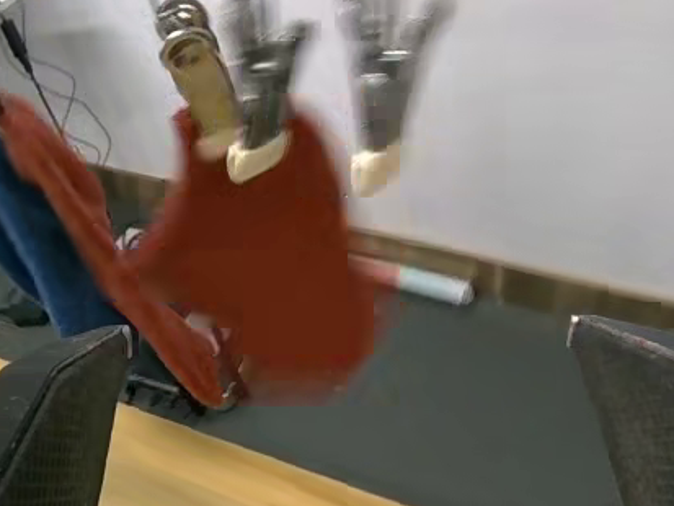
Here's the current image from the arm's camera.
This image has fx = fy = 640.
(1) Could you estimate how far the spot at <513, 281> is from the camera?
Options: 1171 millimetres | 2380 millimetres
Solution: 1171 millimetres
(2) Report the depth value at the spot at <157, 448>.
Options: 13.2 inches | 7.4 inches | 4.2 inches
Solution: 13.2 inches
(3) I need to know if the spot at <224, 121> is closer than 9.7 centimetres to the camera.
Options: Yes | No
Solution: No
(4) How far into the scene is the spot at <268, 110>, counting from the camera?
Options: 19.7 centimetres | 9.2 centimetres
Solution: 19.7 centimetres
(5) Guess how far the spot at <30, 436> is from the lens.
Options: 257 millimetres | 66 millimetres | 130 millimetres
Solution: 66 millimetres
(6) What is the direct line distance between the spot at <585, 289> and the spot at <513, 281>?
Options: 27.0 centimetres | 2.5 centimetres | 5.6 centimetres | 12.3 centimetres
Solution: 12.3 centimetres
